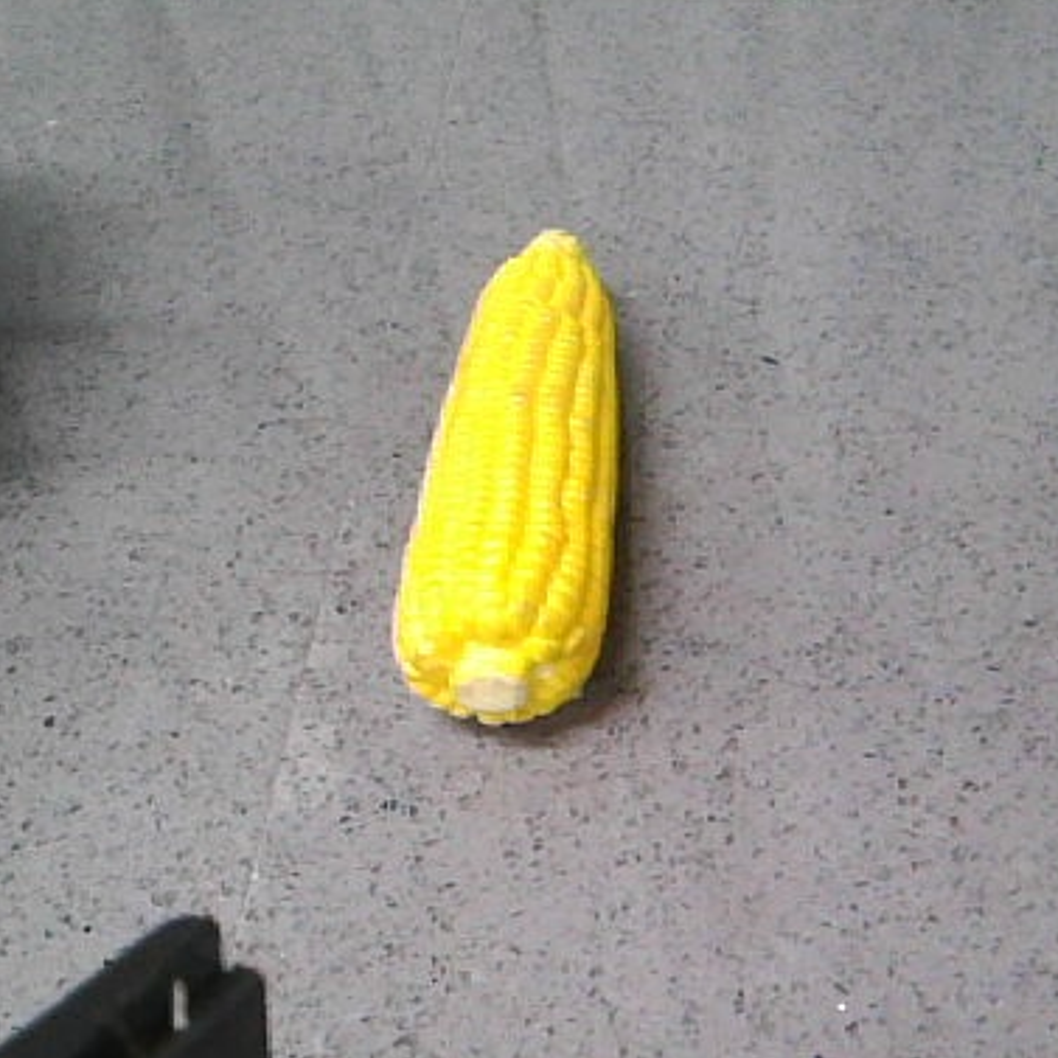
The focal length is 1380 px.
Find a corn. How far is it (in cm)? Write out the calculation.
Position in the image: (506, 554)
Opposite edges: (428, 463), (614, 491)
Apparent size = √((614 − 428)² + (491 − 463)²) = 188 px
Physical size ≈ 4.7 cm
Depth = focal length × physical size ÷ apparent size = 1380 × 4.7 ÷ 188 = 34.5 cm
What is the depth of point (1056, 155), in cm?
49.4
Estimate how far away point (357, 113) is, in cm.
54.2
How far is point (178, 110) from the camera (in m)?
0.549
